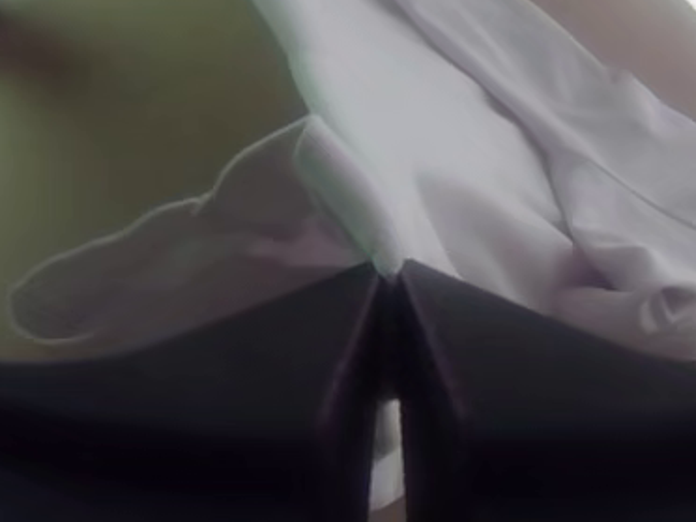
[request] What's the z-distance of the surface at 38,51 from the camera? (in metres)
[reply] About 0.503 metres
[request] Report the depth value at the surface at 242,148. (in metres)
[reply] About 0.465 metres
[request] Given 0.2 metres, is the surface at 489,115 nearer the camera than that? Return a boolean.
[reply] False
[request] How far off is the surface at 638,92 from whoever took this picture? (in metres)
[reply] About 0.443 metres
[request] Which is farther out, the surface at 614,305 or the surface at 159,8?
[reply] The surface at 159,8
